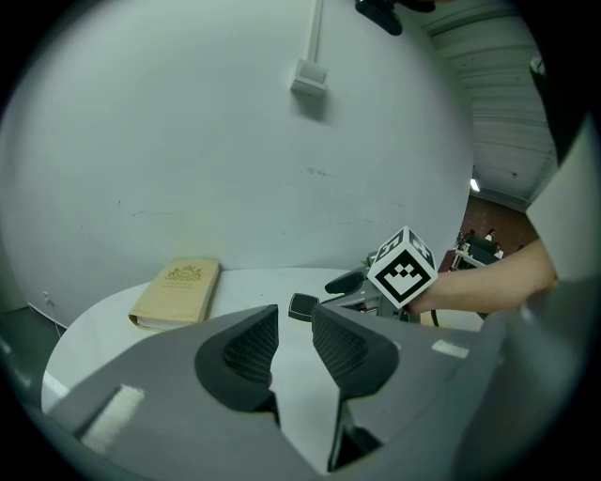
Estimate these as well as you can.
depth of the spot at pixel (266, 365) (metres): 0.091
the spot at pixel (207, 168) distance from lens (metres): 0.302
the spot at pixel (185, 206) ↔ the spot at pixel (318, 187) distance (metres): 0.384
the spot at pixel (369, 182) farther than the spot at pixel (273, 180) by (metres): 0.096
